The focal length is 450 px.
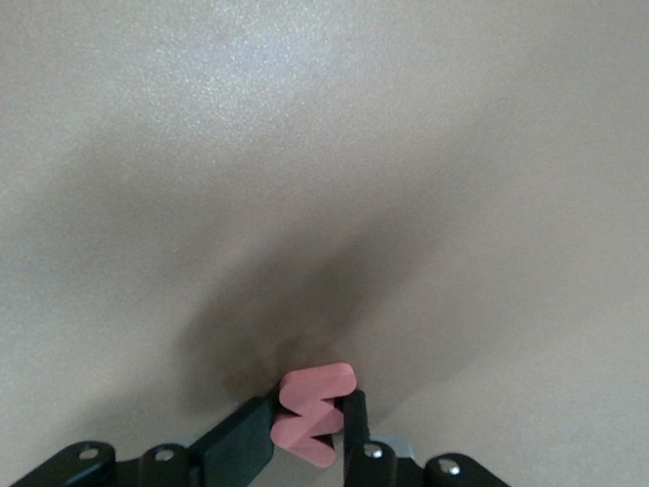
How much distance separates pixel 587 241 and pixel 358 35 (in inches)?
4.22

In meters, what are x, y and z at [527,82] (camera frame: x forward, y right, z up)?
(0.143, 0.066, 0.053)

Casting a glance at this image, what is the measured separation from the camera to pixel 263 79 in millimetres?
133

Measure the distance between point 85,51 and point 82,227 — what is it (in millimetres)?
50

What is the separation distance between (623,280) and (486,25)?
105 mm

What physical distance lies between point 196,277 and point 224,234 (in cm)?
1.6

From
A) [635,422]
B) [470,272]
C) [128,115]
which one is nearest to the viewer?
[128,115]

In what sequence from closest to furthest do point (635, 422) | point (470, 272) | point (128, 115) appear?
point (128, 115) < point (470, 272) < point (635, 422)

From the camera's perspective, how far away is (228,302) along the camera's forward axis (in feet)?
0.47

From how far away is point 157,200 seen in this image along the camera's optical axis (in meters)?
0.14

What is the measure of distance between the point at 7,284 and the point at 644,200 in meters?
0.21

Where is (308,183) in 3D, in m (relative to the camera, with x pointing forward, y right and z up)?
(0.140, -0.005, 0.019)

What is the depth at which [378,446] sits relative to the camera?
11.5cm

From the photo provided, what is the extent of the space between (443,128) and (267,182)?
0.194ft

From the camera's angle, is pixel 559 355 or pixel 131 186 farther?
pixel 559 355

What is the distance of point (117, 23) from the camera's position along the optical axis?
0.410 feet

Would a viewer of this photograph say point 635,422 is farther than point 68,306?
Yes

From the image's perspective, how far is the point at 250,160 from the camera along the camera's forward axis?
0.447 ft

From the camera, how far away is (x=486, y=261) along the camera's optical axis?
15.3cm

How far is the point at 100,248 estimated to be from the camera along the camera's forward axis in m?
0.14

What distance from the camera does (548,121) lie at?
5.78 inches

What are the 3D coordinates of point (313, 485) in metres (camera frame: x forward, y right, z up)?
(0.160, -0.004, -0.089)

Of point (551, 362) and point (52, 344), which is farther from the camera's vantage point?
point (551, 362)
